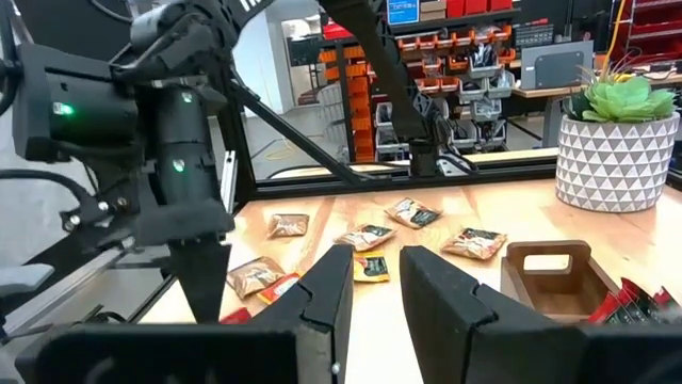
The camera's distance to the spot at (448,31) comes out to 77 inches.
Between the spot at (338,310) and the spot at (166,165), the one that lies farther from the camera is the spot at (166,165).
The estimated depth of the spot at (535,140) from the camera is 120 inches.
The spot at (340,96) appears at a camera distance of 98 inches.
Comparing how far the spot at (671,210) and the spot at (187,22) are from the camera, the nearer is the spot at (187,22).
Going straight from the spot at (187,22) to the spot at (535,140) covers 132 inches.
